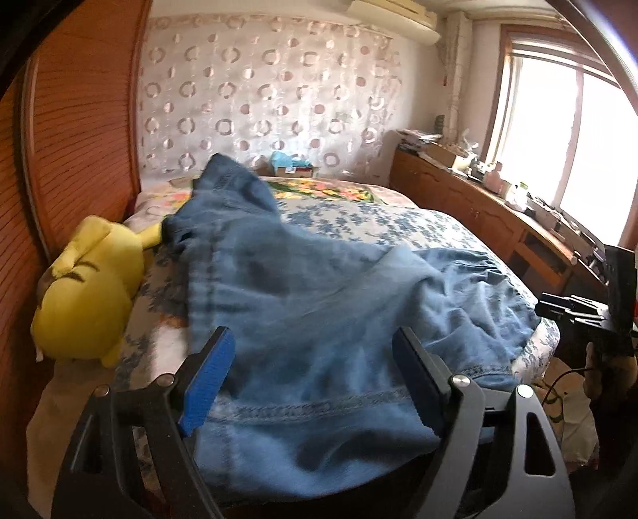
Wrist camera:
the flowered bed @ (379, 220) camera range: 0.48 m.
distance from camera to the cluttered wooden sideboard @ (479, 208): 1.30 m.
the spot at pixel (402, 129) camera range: 1.90 m.
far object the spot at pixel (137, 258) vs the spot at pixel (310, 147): The spot at pixel (310, 147).
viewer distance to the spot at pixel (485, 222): 1.27 m.
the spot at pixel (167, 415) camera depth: 0.05 m.
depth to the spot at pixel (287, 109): 1.64 m.
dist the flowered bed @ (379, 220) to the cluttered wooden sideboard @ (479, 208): 1.29 m.
